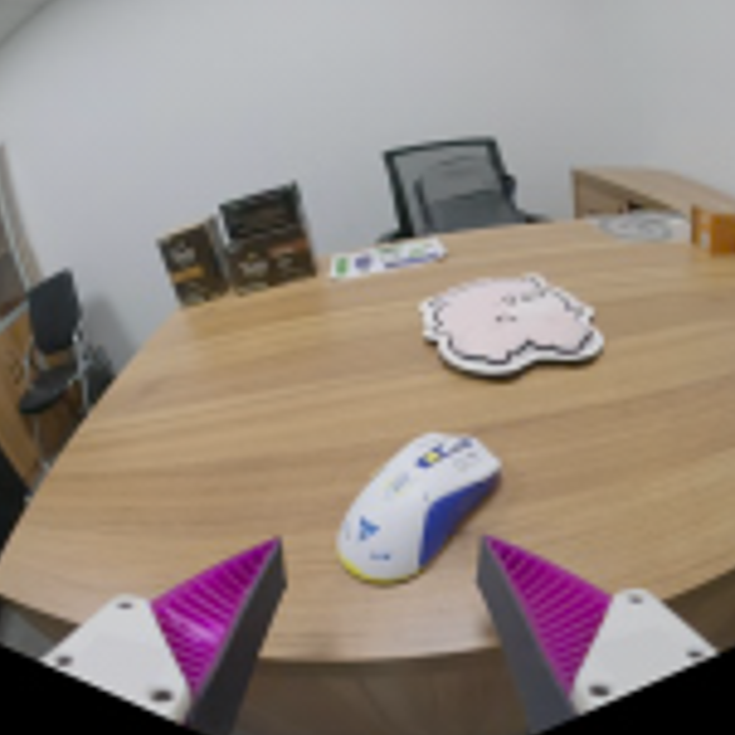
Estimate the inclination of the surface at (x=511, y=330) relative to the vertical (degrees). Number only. 80
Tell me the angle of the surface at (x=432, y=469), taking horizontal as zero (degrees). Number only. 10
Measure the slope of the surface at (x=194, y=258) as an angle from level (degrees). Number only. 89
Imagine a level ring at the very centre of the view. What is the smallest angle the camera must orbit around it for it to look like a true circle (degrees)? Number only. 59
